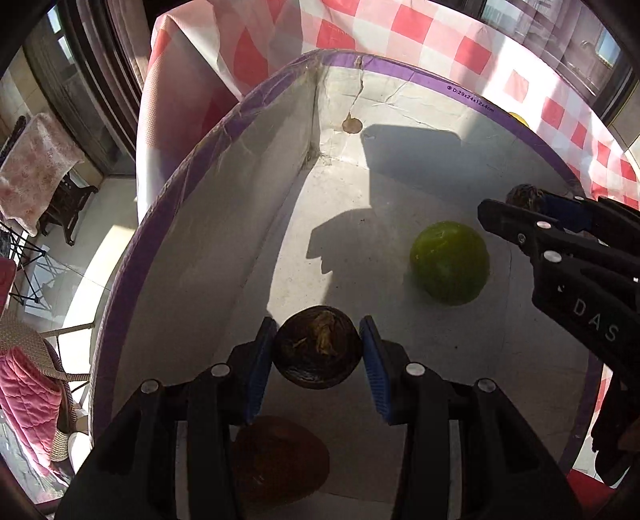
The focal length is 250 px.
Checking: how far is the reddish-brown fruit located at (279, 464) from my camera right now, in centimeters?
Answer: 10.1 centimeters.
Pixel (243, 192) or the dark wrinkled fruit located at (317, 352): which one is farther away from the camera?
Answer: Pixel (243, 192).
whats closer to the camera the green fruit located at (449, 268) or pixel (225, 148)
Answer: Pixel (225, 148).
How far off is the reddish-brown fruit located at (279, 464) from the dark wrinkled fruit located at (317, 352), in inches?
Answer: 3.0 inches.
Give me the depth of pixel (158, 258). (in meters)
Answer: 0.090 meters.
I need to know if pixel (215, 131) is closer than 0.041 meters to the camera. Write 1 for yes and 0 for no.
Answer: 0
